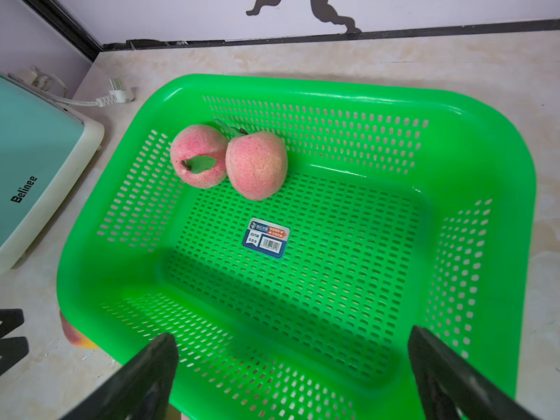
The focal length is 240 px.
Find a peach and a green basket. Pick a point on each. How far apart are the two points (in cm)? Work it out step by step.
Peach: at (255, 154), depth ~ 25.6 cm
Green basket: at (404, 202), depth ~ 26.4 cm
Offset in the image plane ~ 16.8 cm
Depth offset = 26.4 - 25.6 = 0.8 cm
Distance = sqrt(offset in the image plane**2 + depth offset**2) = sqrt(16.8**2 + 0.8**2) = 16.8 cm
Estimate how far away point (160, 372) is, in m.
0.08
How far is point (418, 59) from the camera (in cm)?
31.7
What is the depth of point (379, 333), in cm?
23.0
